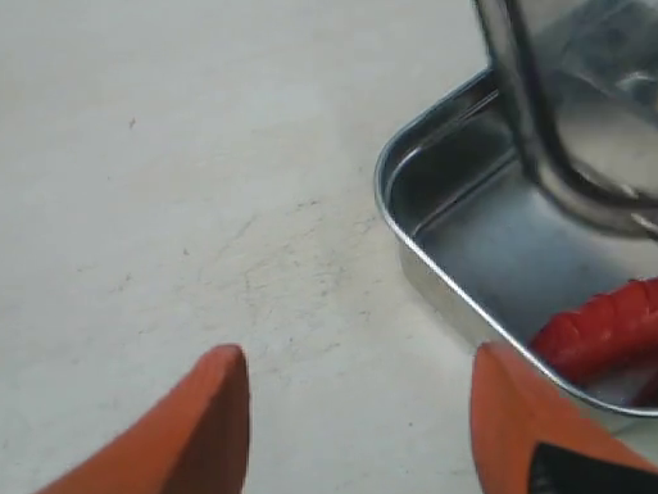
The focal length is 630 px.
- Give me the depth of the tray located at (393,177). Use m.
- Around 0.267 metres.
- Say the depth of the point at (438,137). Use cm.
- Roughly 28.1 centimetres.
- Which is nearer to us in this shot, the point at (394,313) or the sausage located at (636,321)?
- The sausage located at (636,321), by the look of it.
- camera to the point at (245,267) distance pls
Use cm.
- 31.3 centimetres from the camera.
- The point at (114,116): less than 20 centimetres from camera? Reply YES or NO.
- NO
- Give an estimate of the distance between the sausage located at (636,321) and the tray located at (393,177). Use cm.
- Around 11.2 centimetres.
